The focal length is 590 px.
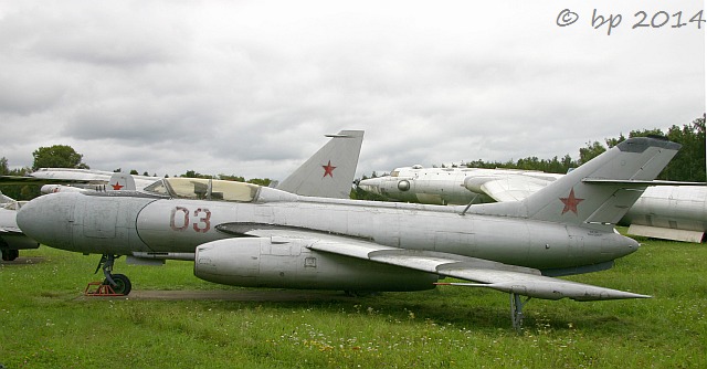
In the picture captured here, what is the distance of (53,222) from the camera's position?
10.6 m

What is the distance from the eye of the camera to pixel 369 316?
31.0ft

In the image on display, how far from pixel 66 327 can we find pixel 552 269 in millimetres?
8725

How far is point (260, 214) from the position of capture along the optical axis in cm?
1117

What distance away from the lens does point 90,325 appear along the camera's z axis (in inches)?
314

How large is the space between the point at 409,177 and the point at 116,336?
25857mm

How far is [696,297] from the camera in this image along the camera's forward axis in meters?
11.2

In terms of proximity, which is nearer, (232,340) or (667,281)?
(232,340)

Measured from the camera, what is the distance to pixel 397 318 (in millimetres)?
9438

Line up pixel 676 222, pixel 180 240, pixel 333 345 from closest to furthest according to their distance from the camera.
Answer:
pixel 333 345
pixel 180 240
pixel 676 222

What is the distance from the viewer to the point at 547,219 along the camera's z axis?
11.8 metres

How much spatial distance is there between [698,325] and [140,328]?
26.4 feet

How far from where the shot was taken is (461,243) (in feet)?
36.5

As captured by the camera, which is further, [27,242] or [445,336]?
[27,242]

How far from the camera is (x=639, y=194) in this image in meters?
11.6

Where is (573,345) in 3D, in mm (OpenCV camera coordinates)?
(2825, 2061, 7523)

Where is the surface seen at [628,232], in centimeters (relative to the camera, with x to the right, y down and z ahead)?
(1198, 210, 2561)

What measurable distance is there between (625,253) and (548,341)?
5.04m

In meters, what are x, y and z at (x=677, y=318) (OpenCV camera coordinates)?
(5.15, 2.13, 9.32)

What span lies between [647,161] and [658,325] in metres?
3.78

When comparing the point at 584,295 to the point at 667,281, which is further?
the point at 667,281

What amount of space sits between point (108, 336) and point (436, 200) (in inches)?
968

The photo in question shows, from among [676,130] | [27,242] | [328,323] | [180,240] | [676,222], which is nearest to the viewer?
[328,323]
